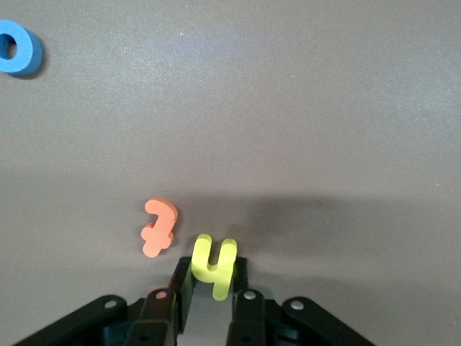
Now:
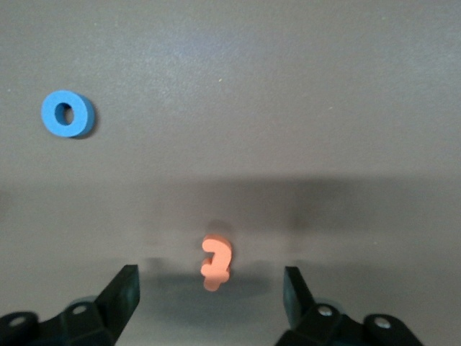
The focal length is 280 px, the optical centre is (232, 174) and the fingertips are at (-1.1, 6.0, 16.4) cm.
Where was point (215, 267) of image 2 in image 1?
[156, 231]
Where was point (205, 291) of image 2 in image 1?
[143, 256]
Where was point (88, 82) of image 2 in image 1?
[38, 18]
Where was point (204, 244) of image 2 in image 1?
[147, 204]
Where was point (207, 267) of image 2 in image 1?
[147, 230]
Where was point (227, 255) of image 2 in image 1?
[171, 220]
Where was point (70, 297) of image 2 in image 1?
out of view
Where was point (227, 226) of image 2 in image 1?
[178, 193]
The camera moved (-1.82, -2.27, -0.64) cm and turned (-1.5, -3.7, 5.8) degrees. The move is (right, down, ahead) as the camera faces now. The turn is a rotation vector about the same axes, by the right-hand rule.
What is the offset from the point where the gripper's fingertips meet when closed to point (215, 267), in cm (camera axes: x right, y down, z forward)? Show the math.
Match in image 1: (156, 231)
Lens distortion: small
With the camera's turn undone = (156, 231) rotated by (1.5, 3.7, -5.8) degrees = (181, 229)
Disparity in y = 229 - 267 = -38 px
Pixels from centre = 229 - 174 = 55 px
Depth = (focal length · move down - pixels from centre · move ahead) / disparity = (280 · (-2.27) - 55 · (-0.64)) / (-38) = (-635.6 - (-35.2)) / (-38) = -600.4 / (-38) = 15.8 cm
Right of the camera = (x - centre x) · depth / focal length = (215 - 232) · 15.8 / 280 = -1.0 cm
Down from the camera = (y - centre y) · depth / focal length = (267 - 174) · 15.8 / 280 = 5.2 cm
From the fingertips = (right, down, depth) - fingertips = (-1.0, 5.2, 15.8) - (-1.1, 6.0, 16.4) = (0.1, -0.8, -0.6) cm
If I closed now, would that point be between the fingertips? yes
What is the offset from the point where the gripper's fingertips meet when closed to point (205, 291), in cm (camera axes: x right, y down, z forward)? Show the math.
Match in image 1: (143, 256)
Lens distortion: small
With the camera's turn undone = (143, 256) rotated by (1.5, 3.7, -5.8) degrees = (171, 254)
Disparity in y = 254 - 291 = -37 px
Pixels from centre = 254 - 174 = 80 px
Depth = (focal length · move down - pixels from centre · move ahead) / disparity = (280 · (-2.27) - 80 · (-0.64)) / (-37) = (-635.6 - (-51.2)) / (-37) = -584.4 / (-37) = 15.8 cm
Right of the camera = (x - centre x) · depth / focal length = (205 - 232) · 15.8 / 280 = -1.5 cm
Down from the camera = (y - centre y) · depth / focal length = (291 - 174) · 15.8 / 280 = 6.6 cm
From the fingertips = (right, down, depth) - fingertips = (-1.5, 6.6, 15.8) - (-1.1, 6.0, 16.4) = (-0.4, 0.6, -0.6) cm
If I closed now, would that point be between the fingertips? yes
